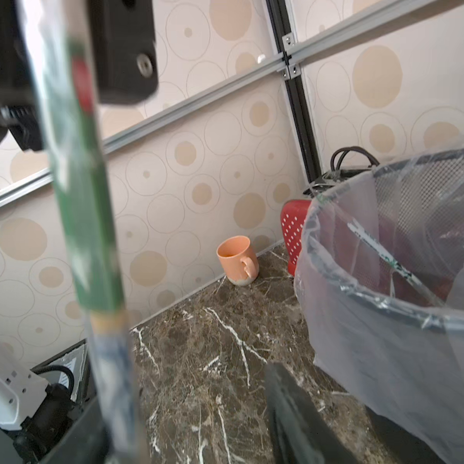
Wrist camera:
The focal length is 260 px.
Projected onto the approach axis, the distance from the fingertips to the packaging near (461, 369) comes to 4.0 centimetres.
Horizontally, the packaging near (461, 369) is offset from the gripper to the right.
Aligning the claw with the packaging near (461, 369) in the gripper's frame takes 15.2 centimetres to the right and 4.8 centimetres down.
